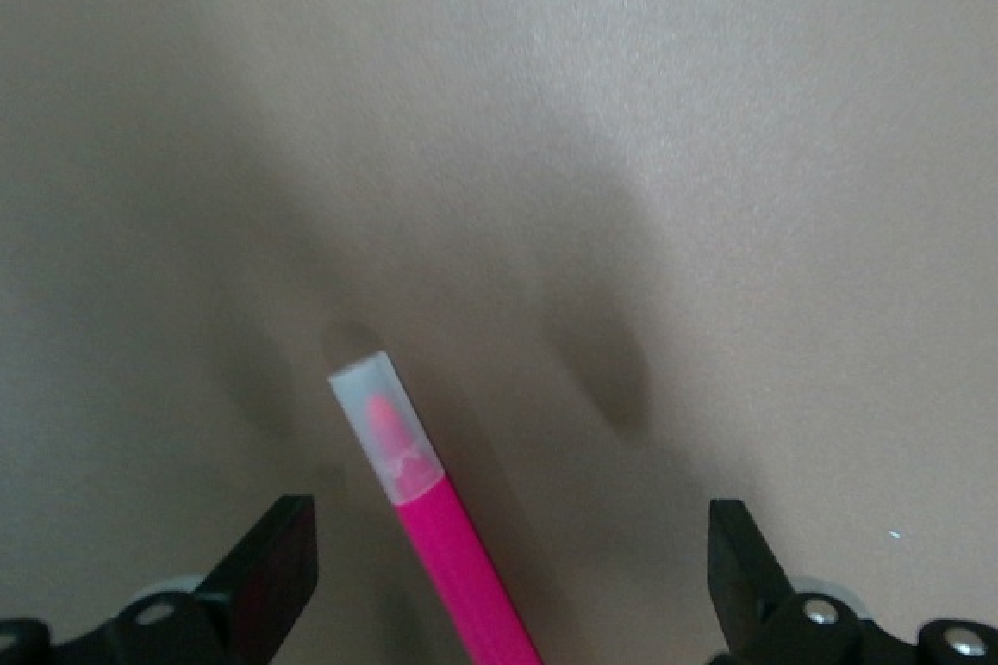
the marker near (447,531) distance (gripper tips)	21 millimeters
